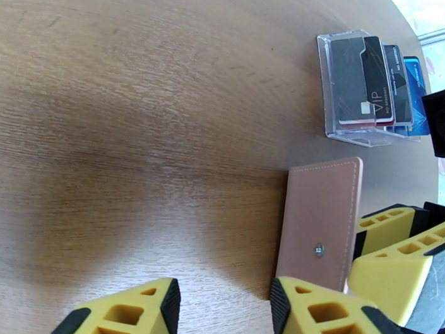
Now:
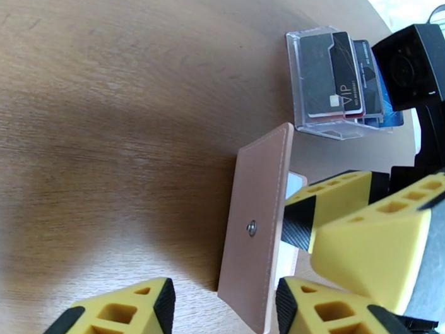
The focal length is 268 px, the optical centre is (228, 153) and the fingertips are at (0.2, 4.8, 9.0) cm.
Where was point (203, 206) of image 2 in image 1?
[233, 216]
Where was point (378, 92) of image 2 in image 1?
[408, 100]
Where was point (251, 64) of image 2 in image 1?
[282, 67]
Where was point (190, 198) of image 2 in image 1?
[219, 208]
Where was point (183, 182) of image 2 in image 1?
[212, 191]
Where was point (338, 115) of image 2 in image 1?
[369, 122]
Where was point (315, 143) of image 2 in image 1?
[344, 150]
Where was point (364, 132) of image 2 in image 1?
[392, 140]
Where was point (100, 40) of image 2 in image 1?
[126, 39]
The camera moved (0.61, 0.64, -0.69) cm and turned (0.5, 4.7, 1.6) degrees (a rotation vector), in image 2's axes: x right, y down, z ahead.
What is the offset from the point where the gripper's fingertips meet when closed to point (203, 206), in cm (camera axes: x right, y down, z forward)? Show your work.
Same point in image 1: (233, 216)
Lens distortion: small
Without the rotation = (233, 216) rotated by (-0.5, -4.7, -1.6) degrees = (213, 219)
Parallax in y = 219 - 206 = 13 px
Pixels from centre = 219 - 153 = 66 px
Depth = (focal length * move down - pixels from centre * move ahead) / parallax = (268 * 0.64 - 66 * (-0.69)) / 13 = (171.52 - (-45.54)) / 13 = 217.06 / 13 = 16.7 cm
Right of the camera = (x - centre x) * depth / focal length = (203 - 228) * 16.7 / 268 = -1.6 cm
Down from the camera = (y - centre y) * depth / focal length = (206 - 153) * 16.7 / 268 = 3.3 cm
From the fingertips = (right, down, depth) - fingertips = (-1.6, 3.3, 16.7) - (0.2, 4.8, 9.0) = (-1.8, -1.5, 7.7) cm
Between the fingers? no
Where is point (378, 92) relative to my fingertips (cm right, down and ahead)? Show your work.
Same point in image 1: (408, 100)
Lens distortion: small
Without the rotation = (408, 100) rotated by (-0.5, -4.7, -1.6) degrees = (376, 101)
Parallax in y = 101 - 92 = 9 px, too small to triangulate
Depth ~ 23.4 cm
Right of the camera ~ 15.3 cm
Down from the camera ~ -6.2 cm
From the fingertips = (right, down, depth) - fingertips = (15.3, -6.2, 23.4) - (0.2, 4.8, 9.0) = (15.1, -11.0, 14.4) cm
Between the fingers? no
